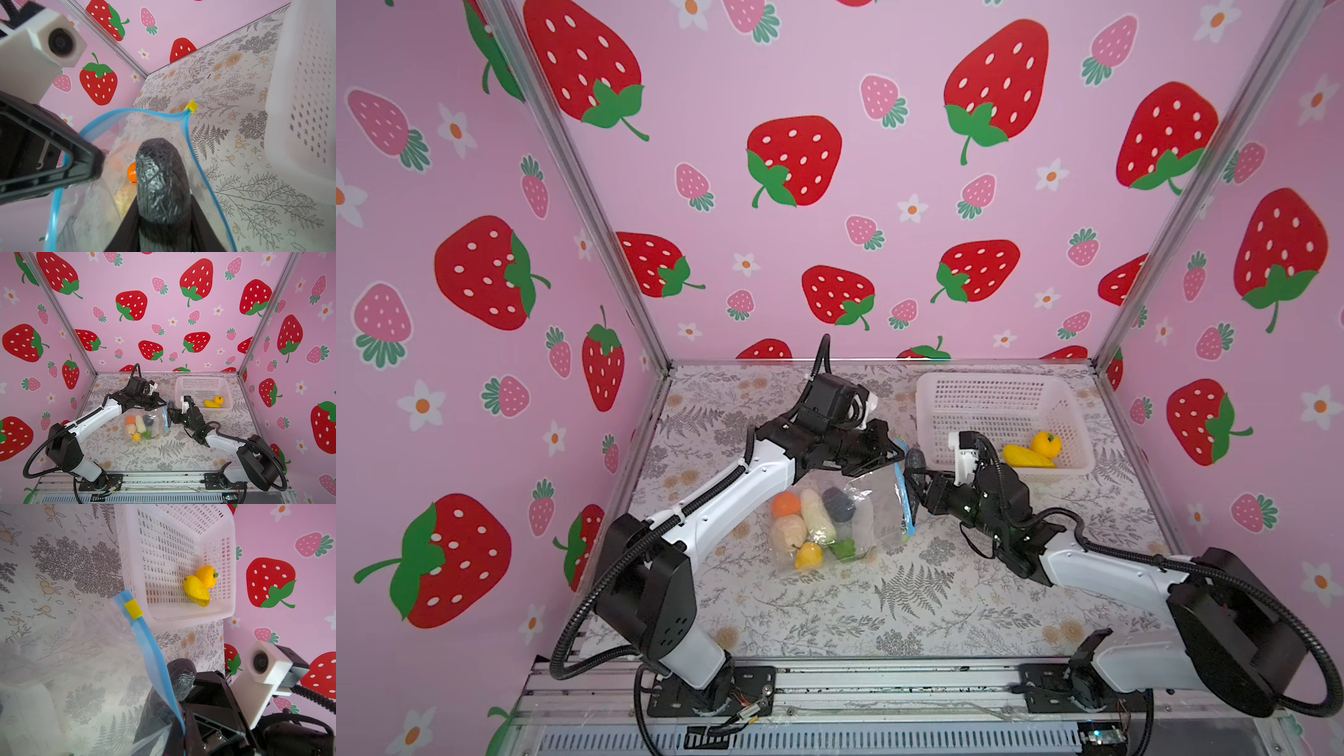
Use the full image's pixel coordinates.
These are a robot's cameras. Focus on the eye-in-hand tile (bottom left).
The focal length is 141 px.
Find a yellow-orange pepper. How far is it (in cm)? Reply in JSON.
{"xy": [207, 574], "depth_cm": 40.1}
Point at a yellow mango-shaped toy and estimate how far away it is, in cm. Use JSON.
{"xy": [196, 591], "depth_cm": 37.3}
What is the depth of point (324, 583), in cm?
45.5
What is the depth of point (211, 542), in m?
0.44
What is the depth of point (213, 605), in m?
0.45
